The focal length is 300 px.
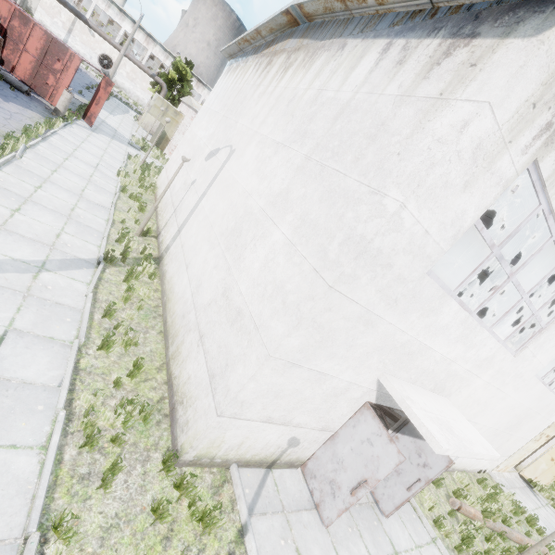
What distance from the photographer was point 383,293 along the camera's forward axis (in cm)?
441

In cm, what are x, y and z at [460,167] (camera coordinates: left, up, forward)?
(-226, 137, 363)

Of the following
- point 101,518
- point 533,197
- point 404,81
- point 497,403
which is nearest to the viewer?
point 101,518

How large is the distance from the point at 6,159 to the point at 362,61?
1031cm

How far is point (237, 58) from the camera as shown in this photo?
14506 mm

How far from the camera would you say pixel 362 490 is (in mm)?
5486

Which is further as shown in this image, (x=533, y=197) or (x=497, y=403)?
(x=497, y=403)

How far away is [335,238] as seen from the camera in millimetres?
4223

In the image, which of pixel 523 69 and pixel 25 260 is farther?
pixel 25 260

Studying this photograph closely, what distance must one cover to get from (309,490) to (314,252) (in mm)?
5282

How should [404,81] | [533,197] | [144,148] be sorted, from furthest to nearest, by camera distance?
[144,148] → [533,197] → [404,81]

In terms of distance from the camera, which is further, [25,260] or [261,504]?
[25,260]

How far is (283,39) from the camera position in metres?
10.1

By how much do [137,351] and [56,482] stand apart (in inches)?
110

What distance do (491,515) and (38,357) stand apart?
1411cm

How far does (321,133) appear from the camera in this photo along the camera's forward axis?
5684mm

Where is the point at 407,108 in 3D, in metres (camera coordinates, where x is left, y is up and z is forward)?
(-1.86, 2.42, 4.21)

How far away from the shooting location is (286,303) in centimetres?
444

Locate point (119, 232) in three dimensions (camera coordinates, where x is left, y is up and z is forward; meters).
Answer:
(5.20, 1.50, 9.81)

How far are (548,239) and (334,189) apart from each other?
4208 millimetres

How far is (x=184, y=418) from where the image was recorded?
5.22 metres

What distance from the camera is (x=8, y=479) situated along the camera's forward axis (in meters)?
3.54

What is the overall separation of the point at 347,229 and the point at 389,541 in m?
7.25
